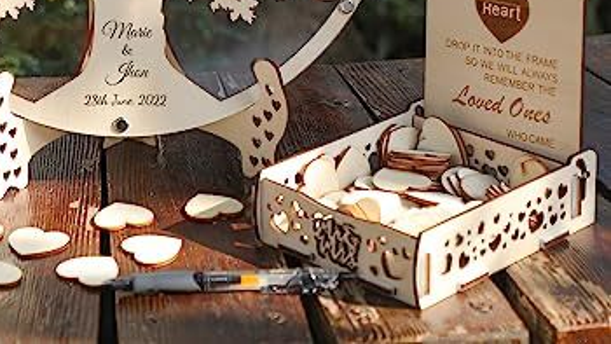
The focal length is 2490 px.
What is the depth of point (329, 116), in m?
1.836
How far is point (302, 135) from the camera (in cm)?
179.4
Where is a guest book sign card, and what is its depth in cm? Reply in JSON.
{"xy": [507, 28], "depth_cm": 165.5}
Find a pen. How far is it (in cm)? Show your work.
Pixel: (231, 282)
Opposite edges: (110, 283), (339, 278)
Span in the image = √((339 - 110)² + (283 - 278)²) = 229 px
Physical span ≈ 14.0 cm
Depth = focal length × physical span / span in the image = 2490 × 14.0 / 229 = 152.2 cm
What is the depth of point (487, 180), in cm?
162.7
